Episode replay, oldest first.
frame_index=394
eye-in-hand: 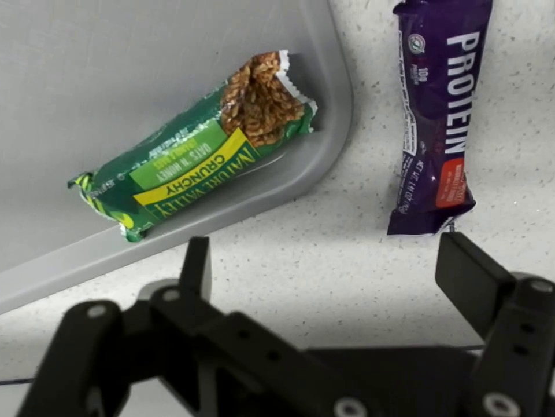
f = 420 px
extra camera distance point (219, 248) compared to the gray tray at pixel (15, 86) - 8 cm
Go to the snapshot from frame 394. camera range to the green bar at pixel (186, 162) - 20 cm
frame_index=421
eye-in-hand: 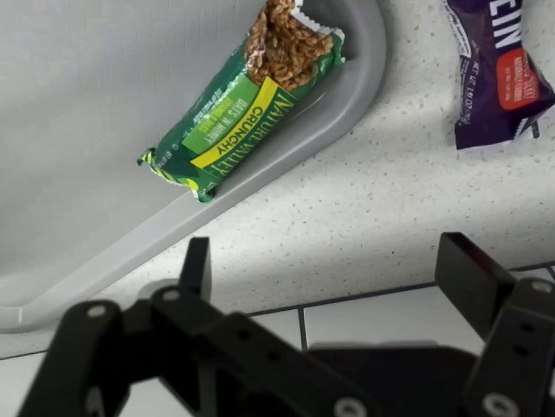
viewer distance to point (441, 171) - 28 cm
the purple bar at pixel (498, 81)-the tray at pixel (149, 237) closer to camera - the purple bar
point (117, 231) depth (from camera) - 30 cm
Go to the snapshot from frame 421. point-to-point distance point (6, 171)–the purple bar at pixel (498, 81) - 29 cm
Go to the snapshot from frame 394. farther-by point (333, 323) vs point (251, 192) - 10 cm
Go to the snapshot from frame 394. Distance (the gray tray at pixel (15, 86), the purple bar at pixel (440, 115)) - 20 cm
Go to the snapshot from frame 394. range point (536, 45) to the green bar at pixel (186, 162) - 19 cm
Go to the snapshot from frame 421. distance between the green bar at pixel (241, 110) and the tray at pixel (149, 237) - 13 cm
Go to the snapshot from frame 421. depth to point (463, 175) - 28 cm
